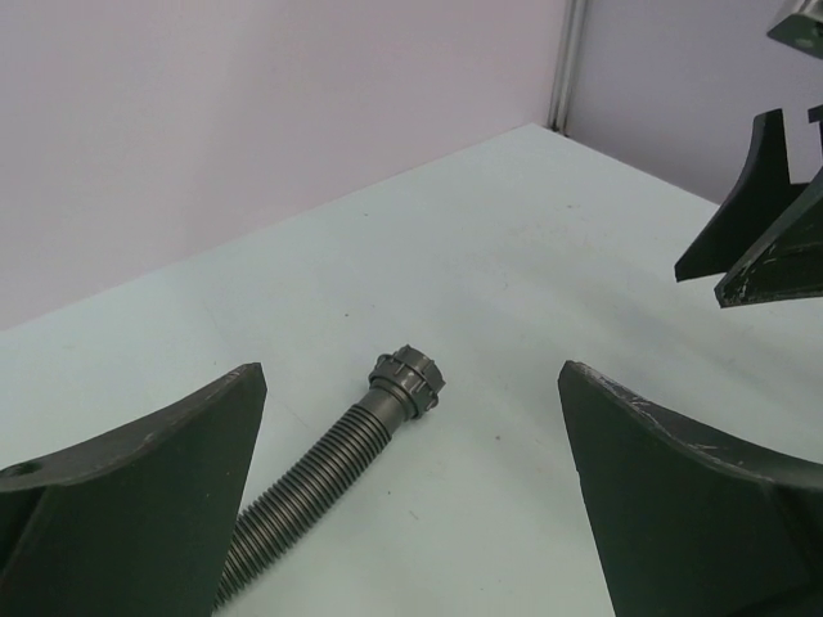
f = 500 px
In which direction and by how much should the end effector translate sideways to align with the ribbed hose at (284, 513), in m? Use signs: + is left. 0.10
The ribbed hose at (284, 513) is how far from the camera, in m? 0.37
